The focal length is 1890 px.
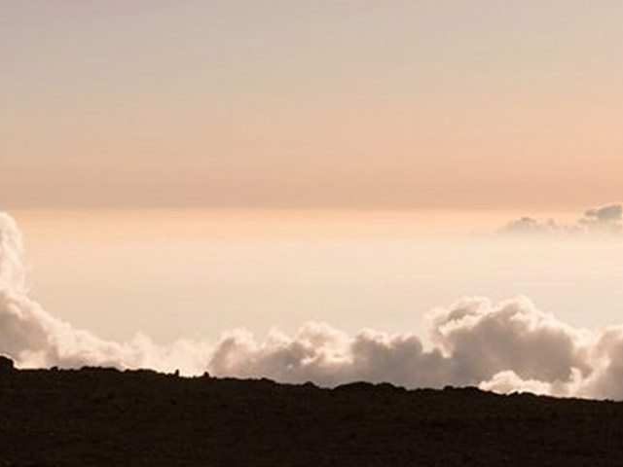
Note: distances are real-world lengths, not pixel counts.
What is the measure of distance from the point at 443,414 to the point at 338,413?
64cm

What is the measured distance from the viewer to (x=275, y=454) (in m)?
10.2

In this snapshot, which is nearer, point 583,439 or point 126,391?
point 583,439

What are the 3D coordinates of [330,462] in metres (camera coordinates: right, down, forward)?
(0.10, 1.20, 9.97)

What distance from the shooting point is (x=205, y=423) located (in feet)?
36.7

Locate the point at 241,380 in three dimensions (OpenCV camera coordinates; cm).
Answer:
(-48, 102, 1316)

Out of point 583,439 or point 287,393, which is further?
point 287,393

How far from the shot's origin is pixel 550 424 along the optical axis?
11092mm

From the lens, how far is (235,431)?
35.8ft

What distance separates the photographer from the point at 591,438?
10622 millimetres

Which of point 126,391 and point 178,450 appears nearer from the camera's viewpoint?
point 178,450

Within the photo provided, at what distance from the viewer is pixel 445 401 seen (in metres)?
12.2

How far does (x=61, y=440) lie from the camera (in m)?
10.8

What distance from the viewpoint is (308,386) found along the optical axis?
12.9 m

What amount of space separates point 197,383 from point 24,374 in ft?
4.60

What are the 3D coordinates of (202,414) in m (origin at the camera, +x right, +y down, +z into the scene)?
(-0.65, 1.09, 11.49)

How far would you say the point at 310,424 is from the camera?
36.6 feet

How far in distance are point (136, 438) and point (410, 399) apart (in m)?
2.19

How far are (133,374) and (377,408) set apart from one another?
2455 millimetres

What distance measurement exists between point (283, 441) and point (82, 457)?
1144 millimetres

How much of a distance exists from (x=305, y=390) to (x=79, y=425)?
1961mm
